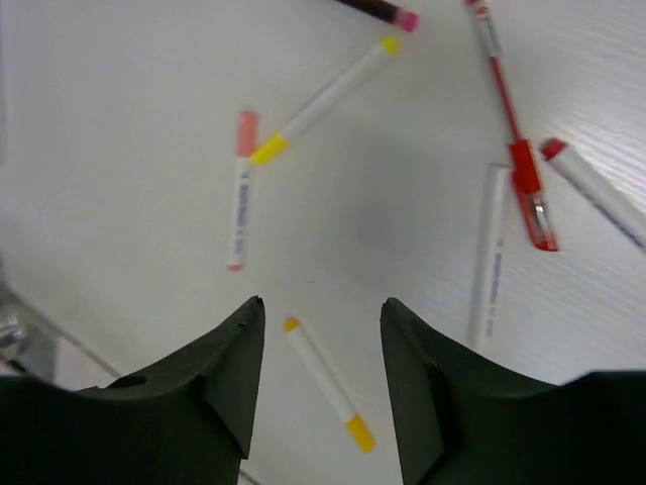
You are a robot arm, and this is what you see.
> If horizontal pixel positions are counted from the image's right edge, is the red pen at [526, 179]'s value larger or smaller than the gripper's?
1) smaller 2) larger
1)
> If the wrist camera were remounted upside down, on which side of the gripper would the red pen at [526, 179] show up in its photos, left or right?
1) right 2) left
2)
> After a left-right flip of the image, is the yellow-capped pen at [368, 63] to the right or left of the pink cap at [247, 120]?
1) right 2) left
2)
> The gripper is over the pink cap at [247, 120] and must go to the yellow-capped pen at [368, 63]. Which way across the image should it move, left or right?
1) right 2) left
1)
